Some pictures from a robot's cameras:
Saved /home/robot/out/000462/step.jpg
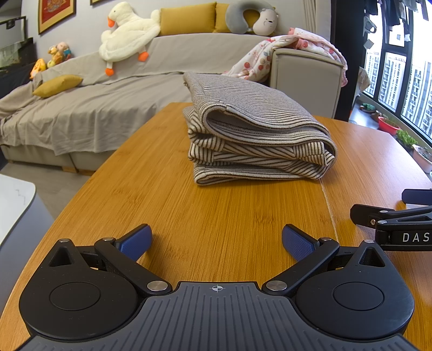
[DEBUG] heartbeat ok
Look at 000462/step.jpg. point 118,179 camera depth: 8.2 inches
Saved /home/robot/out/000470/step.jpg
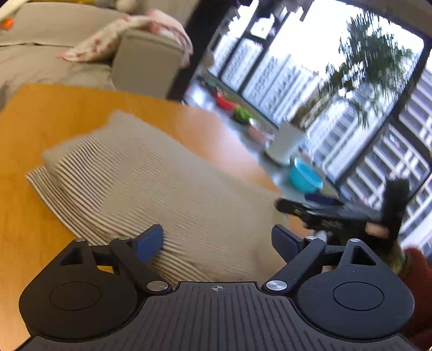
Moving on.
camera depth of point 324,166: 77.9 inches
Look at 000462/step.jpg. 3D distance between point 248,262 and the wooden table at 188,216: 2.5 inches
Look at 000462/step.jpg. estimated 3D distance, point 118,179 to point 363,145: 14.9 inches
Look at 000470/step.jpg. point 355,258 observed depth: 2.9 inches
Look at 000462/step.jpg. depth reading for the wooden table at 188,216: 6.6 inches
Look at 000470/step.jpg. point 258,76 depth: 103.9 inches
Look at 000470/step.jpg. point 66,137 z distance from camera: 8.9 inches
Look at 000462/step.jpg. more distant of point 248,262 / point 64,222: point 64,222
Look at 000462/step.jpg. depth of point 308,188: 7.7 inches
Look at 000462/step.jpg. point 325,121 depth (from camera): 13.9 inches
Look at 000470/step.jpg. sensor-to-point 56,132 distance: 8.8 inches
